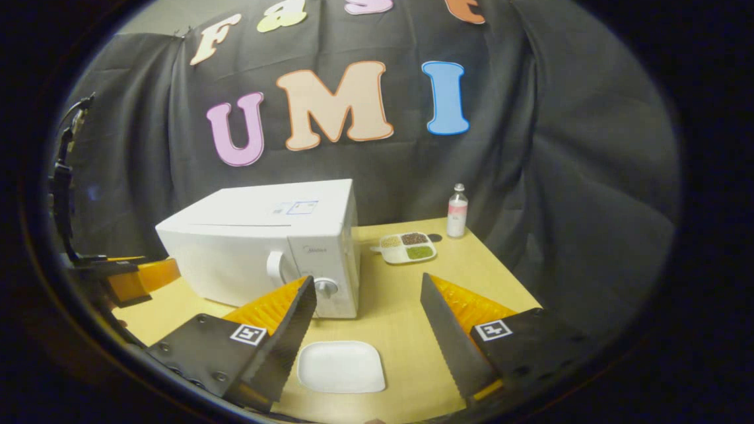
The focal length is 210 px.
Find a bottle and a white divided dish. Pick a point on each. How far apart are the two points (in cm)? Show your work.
Bottle: pixel (457, 211), depth ~ 63.0 cm
White divided dish: pixel (407, 247), depth ~ 62.7 cm
Gap across the image ~ 20.7 cm
Depth gap = 63.0 - 62.7 = 0.3 cm
Total distance = sqrt(gap across the image**2 + depth gap**2) = sqrt(20.7**2 + 0.3**2) = 20.7 cm
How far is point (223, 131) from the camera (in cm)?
68.3
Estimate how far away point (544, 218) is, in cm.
67.6
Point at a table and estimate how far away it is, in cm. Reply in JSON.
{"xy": [484, 265], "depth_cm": 49.0}
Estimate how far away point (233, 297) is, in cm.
36.0
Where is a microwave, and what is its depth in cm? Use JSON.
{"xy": [259, 246], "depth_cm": 30.1}
